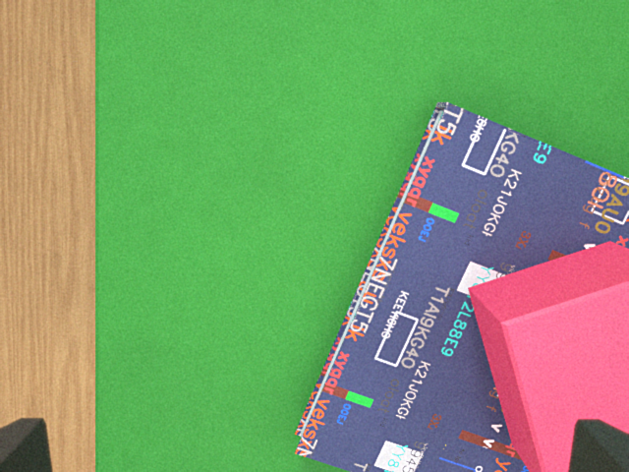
Depth estimate for the book at (421,304), please.
Answer:
21.6 cm
Depth estimate for the spot at pixel (79,145), please.
Answer:
108.3 cm
Depth estimate for the spot at pixel (268,294), please.
Answer:
22.9 cm
Depth estimate for the block at (558,349), please.
Answer:
18.1 cm
Depth estimate for the spot at pixel (587,177), please.
Answer:
20.7 cm
Depth estimate for the spot at pixel (183,371), please.
Answer:
23.5 cm
What distance separates the spot at pixel (270,459) from the camera?
Answer:
24.6 cm
